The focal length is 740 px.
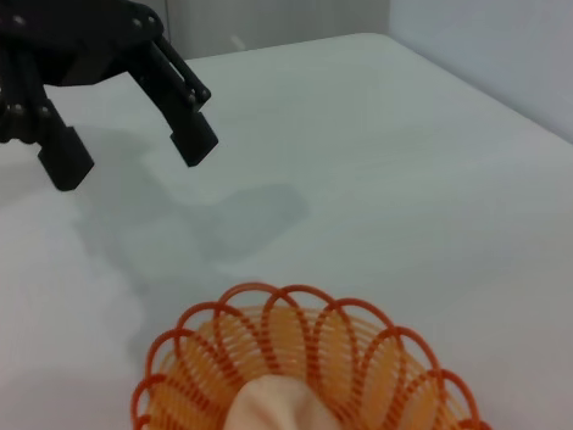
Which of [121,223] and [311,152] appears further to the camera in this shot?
[311,152]

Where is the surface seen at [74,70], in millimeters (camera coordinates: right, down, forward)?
(-92, -63, 321)

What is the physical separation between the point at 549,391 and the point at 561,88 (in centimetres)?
32.3

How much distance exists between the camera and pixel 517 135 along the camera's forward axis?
64.6 centimetres

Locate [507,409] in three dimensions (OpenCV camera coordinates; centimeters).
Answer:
(11.4, 10.0, 38.8)

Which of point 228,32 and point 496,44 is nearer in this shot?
point 496,44

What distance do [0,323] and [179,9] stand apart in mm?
1509

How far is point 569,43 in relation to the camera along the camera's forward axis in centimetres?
61.1

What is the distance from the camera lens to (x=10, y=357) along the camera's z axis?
1.343 feet

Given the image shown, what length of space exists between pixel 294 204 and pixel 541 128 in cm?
25.8

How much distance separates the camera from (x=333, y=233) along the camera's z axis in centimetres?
51.5

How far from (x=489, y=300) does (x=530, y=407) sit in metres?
0.085

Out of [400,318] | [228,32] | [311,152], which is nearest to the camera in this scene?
[400,318]

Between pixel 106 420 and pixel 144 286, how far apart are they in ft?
0.343

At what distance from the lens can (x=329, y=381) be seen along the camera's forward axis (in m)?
0.360

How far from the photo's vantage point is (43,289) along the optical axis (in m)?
0.458

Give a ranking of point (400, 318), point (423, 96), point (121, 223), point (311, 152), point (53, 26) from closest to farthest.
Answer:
point (53, 26), point (400, 318), point (121, 223), point (311, 152), point (423, 96)

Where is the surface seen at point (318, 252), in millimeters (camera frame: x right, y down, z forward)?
(22, 25, 496)

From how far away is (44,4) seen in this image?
30.3cm

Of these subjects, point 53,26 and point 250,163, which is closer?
point 53,26

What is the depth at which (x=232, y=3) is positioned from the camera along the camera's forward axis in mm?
1469

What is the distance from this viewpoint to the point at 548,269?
488mm

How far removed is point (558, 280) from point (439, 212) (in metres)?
0.099
